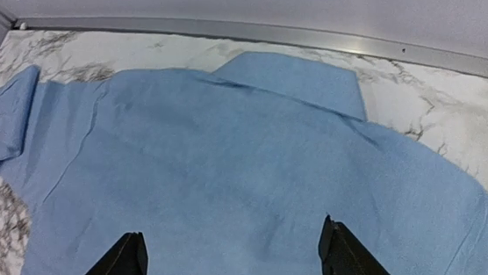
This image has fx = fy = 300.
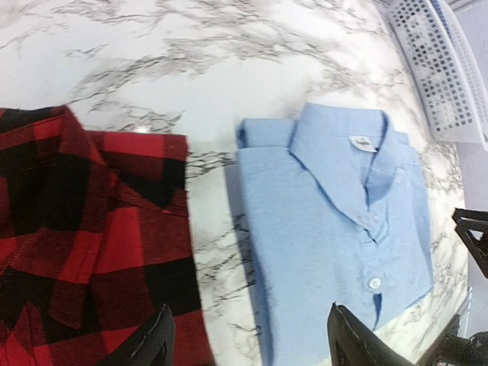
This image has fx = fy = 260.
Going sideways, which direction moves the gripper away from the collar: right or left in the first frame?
left
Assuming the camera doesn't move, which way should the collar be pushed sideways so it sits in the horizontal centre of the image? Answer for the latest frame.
left
